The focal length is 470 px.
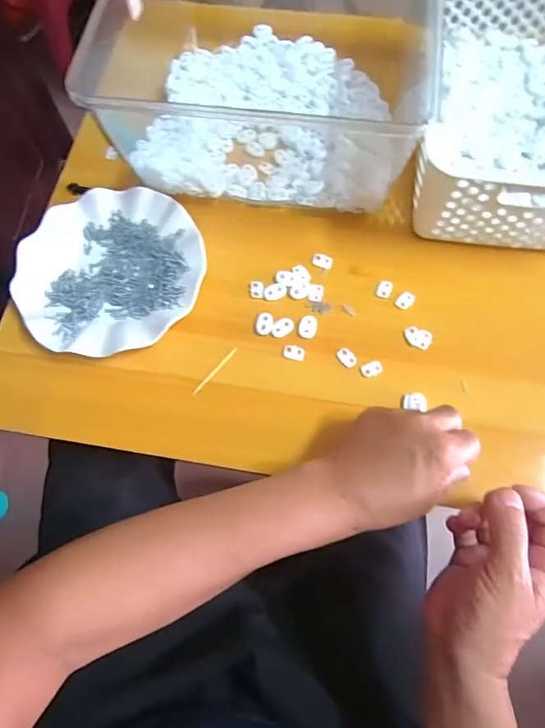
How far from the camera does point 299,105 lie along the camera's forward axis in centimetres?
53.3

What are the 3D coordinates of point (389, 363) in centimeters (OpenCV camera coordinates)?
(10.9, 0.0, 44.0)

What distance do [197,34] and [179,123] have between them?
0.158 metres

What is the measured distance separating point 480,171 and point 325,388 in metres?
0.267

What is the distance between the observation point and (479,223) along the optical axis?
44.1cm

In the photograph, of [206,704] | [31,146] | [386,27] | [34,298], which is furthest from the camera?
[31,146]

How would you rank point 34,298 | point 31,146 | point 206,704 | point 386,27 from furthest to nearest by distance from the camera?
1. point 31,146
2. point 386,27
3. point 34,298
4. point 206,704

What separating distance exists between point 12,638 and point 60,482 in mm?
230

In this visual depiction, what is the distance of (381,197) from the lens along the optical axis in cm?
47.0

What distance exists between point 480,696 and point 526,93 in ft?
1.840

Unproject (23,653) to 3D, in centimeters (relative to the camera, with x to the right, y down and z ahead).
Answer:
(-14.3, 16.6, 27.0)

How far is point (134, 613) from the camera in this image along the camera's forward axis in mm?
299

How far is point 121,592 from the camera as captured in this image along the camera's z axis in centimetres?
30.2

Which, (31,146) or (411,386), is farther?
(31,146)

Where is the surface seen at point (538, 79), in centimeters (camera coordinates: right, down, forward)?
(28.9, -30.9, 51.1)

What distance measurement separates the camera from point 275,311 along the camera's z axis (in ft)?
1.518

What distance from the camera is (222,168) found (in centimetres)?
51.4

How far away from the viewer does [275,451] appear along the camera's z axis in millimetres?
418

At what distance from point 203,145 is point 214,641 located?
0.503 meters

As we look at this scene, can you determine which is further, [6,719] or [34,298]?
[34,298]

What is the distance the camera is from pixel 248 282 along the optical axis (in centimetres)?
47.4

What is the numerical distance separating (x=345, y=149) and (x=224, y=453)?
1.103 ft
